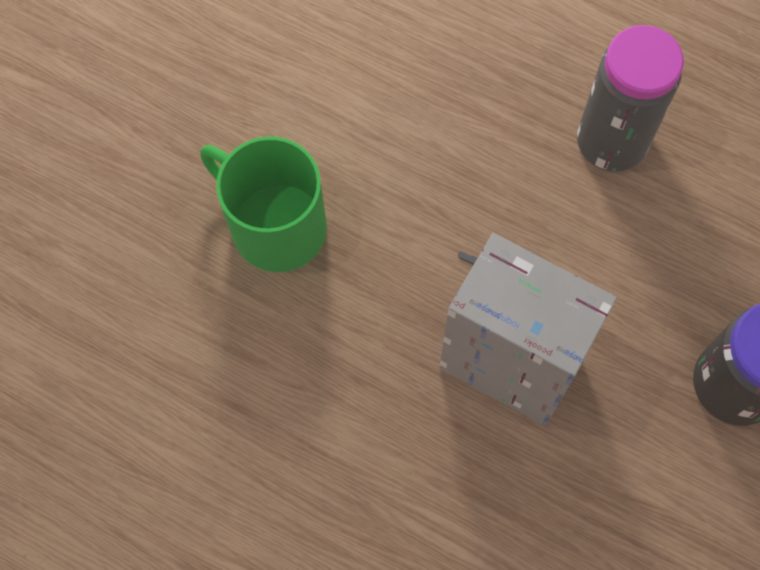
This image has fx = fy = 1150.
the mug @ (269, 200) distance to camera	103cm.
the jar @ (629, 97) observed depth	91cm.
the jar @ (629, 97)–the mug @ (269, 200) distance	33cm.
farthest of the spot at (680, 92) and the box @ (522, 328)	The spot at (680, 92).
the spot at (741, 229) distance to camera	102cm.
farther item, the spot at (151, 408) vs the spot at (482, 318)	The spot at (151, 408).
